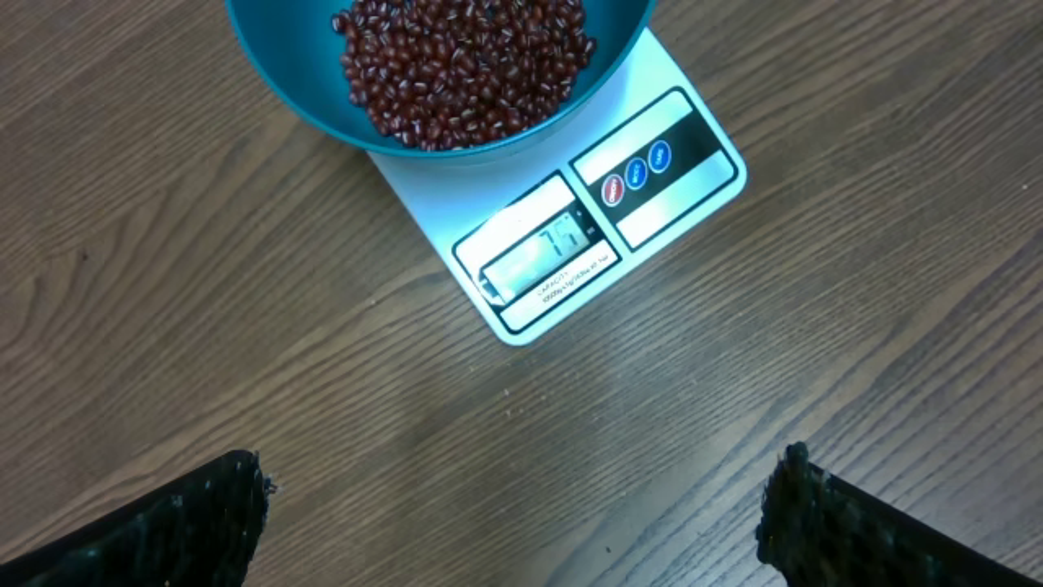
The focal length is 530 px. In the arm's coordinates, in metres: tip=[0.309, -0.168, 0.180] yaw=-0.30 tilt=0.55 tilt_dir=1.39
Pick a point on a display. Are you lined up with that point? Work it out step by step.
Display: pixel (559, 242)
Going straight down, the gripper lands at: (547, 389)
Error right in the picture: about 0.007 m
Error up in the picture: about 0.074 m
Picture right, in the arm's axes = (cos(yaw), sin(yaw)) = (cos(-0.30), sin(-0.30)) = (0.955, -0.296)
Picture up, in the arm's axes = (-sin(yaw), cos(yaw)) = (0.296, 0.955)
Move = error right * picture right + error up * picture up = 0.007 * (0.955, -0.296) + 0.074 * (0.296, 0.955) = (0.029, 0.069) m
New position = tip + move = (0.309, -0.168) + (0.029, 0.069) = (0.338, -0.099) m
Length of the move = sqrt(0.029^2 + 0.069^2) = 0.075 m
Lined up (within 0.02 m)? 0.075 >= 0.02, so no
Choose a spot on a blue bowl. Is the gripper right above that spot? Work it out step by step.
Blue bowl: pixel (290, 41)
Going straight down, the gripper lands at: (547, 389)
Error right in the picture: about -0.108 m
Error up in the picture: about 0.152 m
Picture right, in the arm's axes = (cos(yaw), sin(yaw)) = (cos(-0.30), sin(-0.30)) = (0.955, -0.296)
Picture up, in the arm's axes = (-sin(yaw), cos(yaw)) = (0.296, 0.955)
Move = error right * picture right + error up * picture up = -0.108 * (0.955, -0.296) + 0.152 * (0.296, 0.955) = (-0.058, 0.177) m
New position = tip + move = (0.309, -0.168) + (-0.058, 0.177) = (0.251, 0.009) m
Length of the move = sqrt((-0.058)^2 + 0.177^2) = 0.186 m
Lined up (within 0.02 m)? 0.186 >= 0.02, so no
